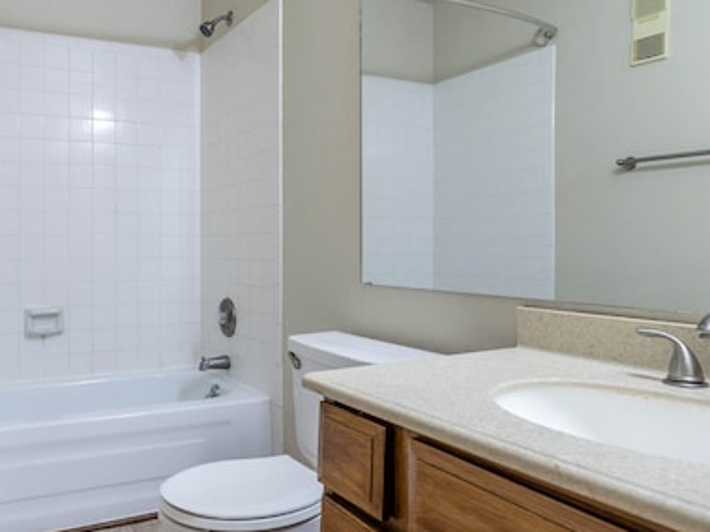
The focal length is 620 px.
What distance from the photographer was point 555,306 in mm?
1386

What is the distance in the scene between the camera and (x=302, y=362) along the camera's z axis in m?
1.80

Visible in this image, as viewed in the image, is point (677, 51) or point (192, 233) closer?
point (677, 51)

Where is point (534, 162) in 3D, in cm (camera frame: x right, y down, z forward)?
(39, -23, 148)

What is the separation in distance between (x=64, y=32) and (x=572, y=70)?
2362mm

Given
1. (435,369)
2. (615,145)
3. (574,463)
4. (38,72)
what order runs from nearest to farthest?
(574,463)
(435,369)
(615,145)
(38,72)

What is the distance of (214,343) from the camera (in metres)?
2.93

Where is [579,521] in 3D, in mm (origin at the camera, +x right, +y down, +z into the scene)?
(214, 249, 623)

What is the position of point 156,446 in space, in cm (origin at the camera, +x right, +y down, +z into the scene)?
(-75, 69, 223)

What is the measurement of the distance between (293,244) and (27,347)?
4.59 ft

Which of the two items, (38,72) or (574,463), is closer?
(574,463)

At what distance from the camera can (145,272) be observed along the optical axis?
2.96m

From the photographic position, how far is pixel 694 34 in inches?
46.4

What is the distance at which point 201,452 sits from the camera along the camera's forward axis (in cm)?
233

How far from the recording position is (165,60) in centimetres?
302

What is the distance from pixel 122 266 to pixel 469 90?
1.94m

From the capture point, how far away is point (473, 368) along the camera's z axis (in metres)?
1.12

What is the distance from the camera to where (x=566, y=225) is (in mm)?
1394

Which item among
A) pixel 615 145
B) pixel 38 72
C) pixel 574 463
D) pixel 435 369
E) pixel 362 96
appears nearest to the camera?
pixel 574 463

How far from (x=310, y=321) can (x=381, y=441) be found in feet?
4.43

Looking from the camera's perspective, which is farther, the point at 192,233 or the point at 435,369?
the point at 192,233

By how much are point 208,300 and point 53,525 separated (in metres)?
1.28

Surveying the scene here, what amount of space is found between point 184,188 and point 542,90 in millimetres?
2057
